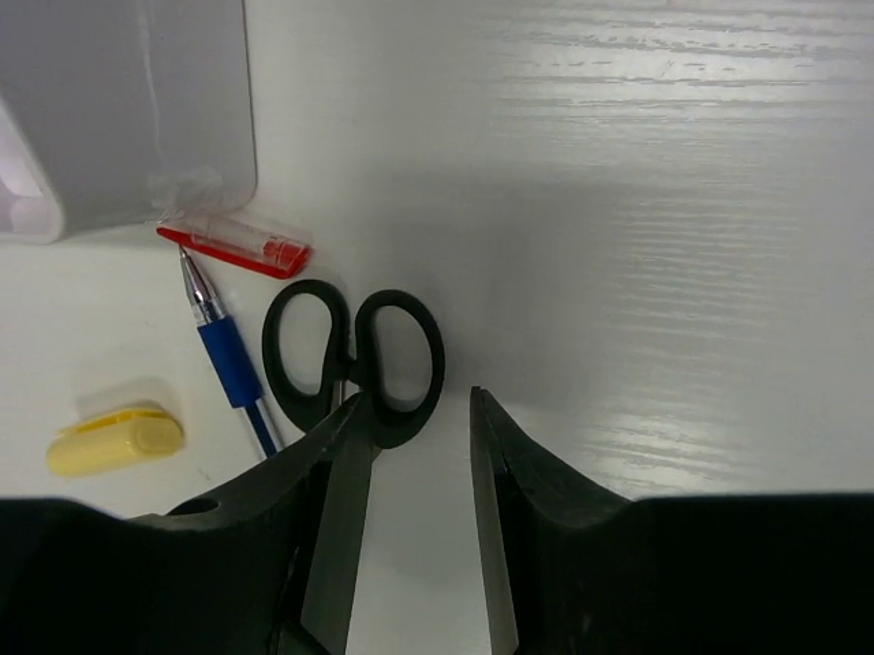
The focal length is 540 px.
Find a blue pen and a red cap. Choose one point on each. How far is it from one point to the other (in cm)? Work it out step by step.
Blue pen: pixel (226, 362), depth: about 17.3 cm
Red cap: pixel (232, 251), depth: about 16.4 cm
Offset in the image plane: about 3.5 cm
Depth offset = 17.3 - 16.4 = 0.9 cm
Straight-line distance = sqrt(offset in the image plane^2 + depth offset^2) = sqrt(3.5^2 + 0.9^2) = 3.6 cm
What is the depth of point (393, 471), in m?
0.181
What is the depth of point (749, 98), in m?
0.125
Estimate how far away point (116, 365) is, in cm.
19.5
